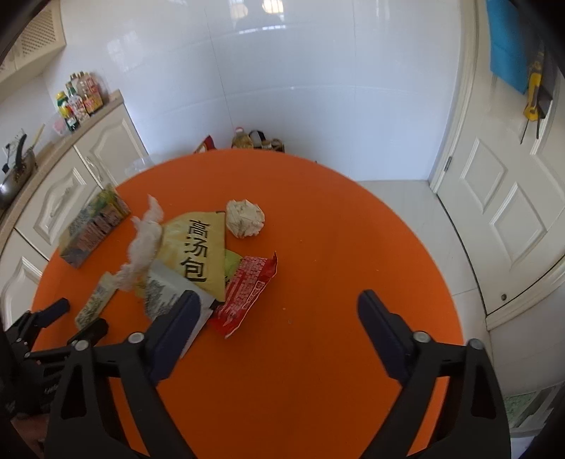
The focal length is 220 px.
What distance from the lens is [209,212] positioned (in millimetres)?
231

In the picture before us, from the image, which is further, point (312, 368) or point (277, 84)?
point (277, 84)

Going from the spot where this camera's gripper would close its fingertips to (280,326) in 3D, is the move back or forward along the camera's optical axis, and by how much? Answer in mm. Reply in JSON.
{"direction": "forward", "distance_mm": 22}

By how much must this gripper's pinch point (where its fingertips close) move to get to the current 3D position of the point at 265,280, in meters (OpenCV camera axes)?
(-0.010, 0.001, 0.036)

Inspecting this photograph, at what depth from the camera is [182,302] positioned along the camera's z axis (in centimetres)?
9.1

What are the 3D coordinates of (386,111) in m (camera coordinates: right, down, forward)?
(0.563, -0.614, 0.885)

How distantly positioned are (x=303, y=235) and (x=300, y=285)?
49 mm

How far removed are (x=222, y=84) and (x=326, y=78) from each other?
1.540 ft

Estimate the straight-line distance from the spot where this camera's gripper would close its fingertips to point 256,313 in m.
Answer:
0.04

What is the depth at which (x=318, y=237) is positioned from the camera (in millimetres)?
194

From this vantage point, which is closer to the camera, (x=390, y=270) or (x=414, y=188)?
(x=390, y=270)

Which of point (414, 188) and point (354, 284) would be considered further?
point (414, 188)

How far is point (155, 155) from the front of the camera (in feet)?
3.51

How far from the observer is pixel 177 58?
0.67 meters

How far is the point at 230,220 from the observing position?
19.0 cm

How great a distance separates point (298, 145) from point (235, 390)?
1129 millimetres

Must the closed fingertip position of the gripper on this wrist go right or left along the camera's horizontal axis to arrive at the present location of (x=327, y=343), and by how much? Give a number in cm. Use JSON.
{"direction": "right", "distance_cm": 3.5}

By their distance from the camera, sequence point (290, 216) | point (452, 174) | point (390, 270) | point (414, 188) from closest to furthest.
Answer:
point (390, 270) → point (290, 216) → point (452, 174) → point (414, 188)

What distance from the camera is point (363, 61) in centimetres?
69.5

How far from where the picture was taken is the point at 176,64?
0.69m

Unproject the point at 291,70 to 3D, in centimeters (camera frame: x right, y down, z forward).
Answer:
(6.6, -71.1, 76.5)

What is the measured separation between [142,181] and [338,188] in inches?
11.58

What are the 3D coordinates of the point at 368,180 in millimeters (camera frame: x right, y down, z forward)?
(575, -324, 1253)

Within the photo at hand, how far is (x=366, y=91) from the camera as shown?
819 millimetres

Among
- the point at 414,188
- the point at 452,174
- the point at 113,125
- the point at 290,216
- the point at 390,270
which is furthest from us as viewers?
the point at 414,188

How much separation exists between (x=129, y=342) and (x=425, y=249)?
227 mm

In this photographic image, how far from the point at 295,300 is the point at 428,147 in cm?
136.1
